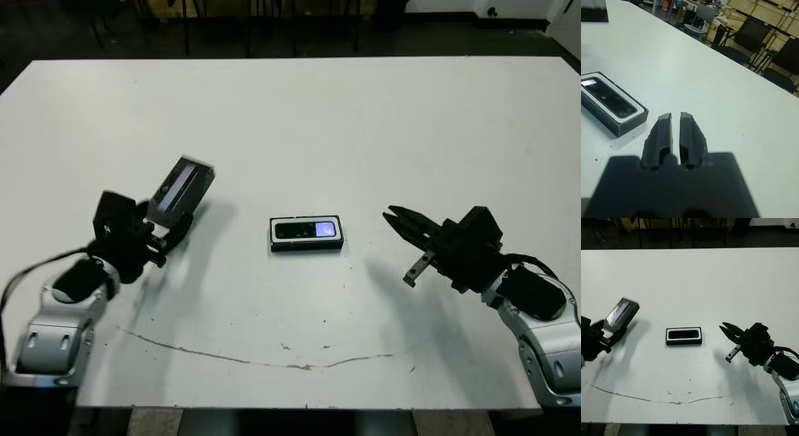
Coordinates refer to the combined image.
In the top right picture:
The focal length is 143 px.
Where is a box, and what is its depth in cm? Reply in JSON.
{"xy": [630, 125], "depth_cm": 17.8}
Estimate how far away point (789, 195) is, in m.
0.192
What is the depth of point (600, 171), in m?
0.140
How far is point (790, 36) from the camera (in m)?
2.047
